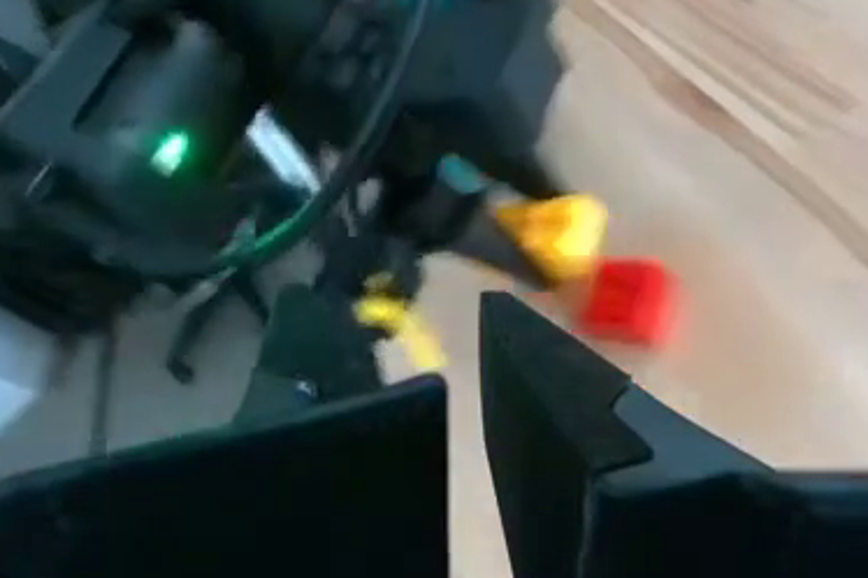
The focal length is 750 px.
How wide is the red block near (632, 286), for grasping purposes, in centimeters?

3.7 centimeters

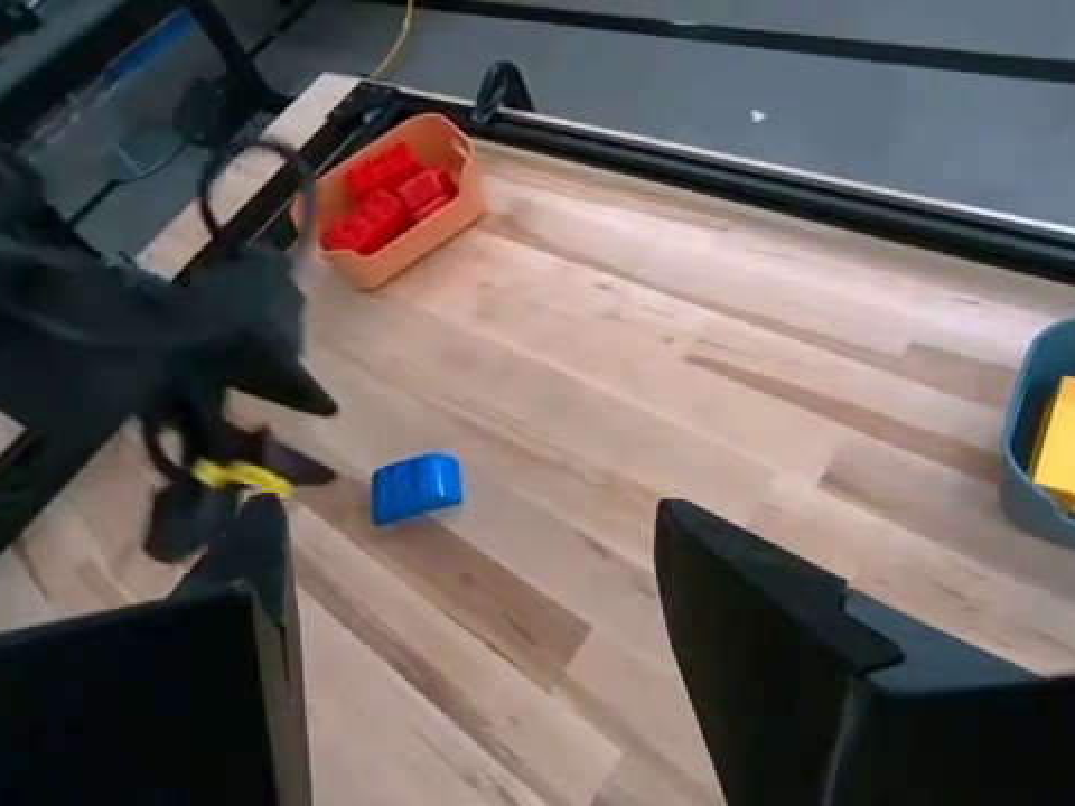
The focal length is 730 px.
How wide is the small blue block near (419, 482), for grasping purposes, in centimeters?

3.7 centimeters

